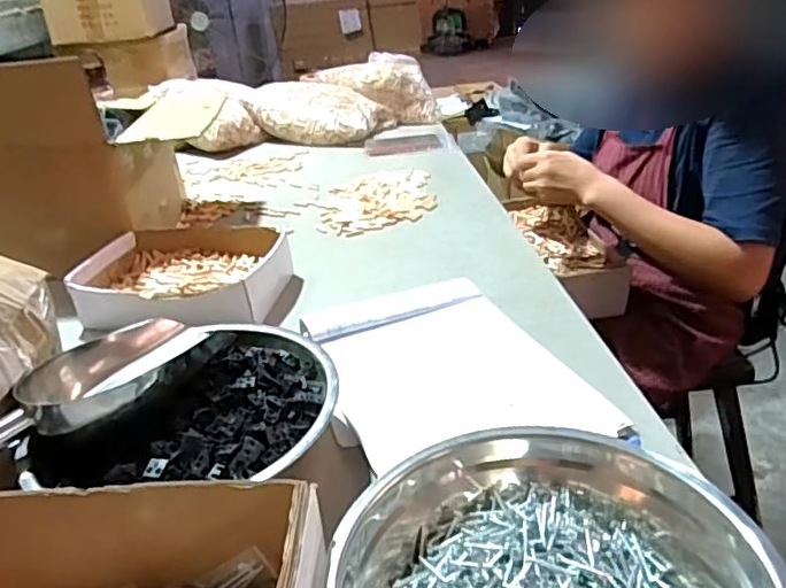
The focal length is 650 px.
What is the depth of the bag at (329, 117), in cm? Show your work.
Edges: (249, 110), (395, 120)
Actual size ≈ 34.5 cm
Size in the image = √((395 - 249)² + (120 - 110)²) = 146 px
Distance from the camera = focal length · actual size / size in the image = 650 · 34.5 / 146 = 153.6 cm
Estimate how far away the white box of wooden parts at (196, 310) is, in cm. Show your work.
Edges: (63, 282), (293, 271)
Actual size ≈ 30.0 cm
Size in the image = √((293 - 63)² + (282 - 271)²) = 230 px
Distance from the camera = focal length · actual size / size in the image = 650 · 30.0 / 230 = 84.8 cm
